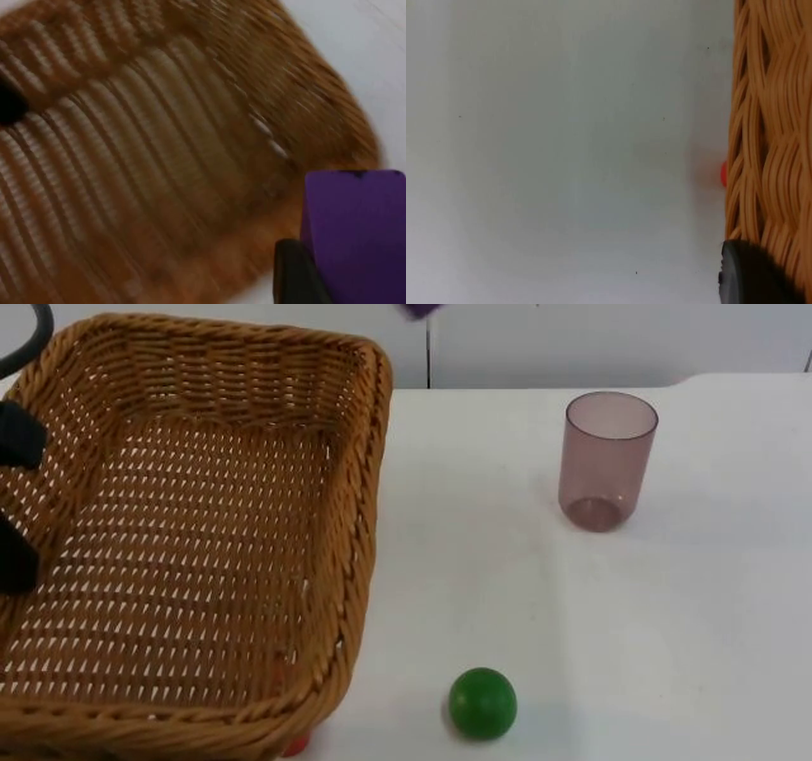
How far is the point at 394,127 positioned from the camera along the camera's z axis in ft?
1.338

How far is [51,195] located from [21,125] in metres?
0.084

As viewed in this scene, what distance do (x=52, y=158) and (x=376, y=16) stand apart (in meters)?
0.393

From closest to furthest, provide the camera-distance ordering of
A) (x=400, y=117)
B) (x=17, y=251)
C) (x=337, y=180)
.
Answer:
1. (x=337, y=180)
2. (x=17, y=251)
3. (x=400, y=117)

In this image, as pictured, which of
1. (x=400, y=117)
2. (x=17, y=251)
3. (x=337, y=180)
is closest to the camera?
(x=337, y=180)

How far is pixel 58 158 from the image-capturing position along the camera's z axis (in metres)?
0.390

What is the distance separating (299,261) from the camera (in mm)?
100

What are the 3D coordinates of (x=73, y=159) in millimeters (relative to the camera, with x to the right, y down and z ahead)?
(-130, -4, 390)

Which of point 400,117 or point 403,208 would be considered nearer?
point 403,208

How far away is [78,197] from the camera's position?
378 mm

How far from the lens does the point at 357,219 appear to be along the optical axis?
4.25 inches

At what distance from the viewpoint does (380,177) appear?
11.4 centimetres

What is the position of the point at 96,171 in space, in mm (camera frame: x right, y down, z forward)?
(-105, 8, 387)

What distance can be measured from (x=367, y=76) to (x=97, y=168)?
305mm

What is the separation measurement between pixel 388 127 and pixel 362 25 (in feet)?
0.422

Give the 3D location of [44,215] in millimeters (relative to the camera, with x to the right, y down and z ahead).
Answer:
(-150, 50, 372)

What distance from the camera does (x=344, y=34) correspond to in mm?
444

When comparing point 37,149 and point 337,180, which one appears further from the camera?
point 37,149

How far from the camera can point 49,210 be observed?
37.4cm

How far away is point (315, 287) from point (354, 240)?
0.024 m

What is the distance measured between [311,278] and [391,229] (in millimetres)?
30

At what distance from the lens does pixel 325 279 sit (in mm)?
97
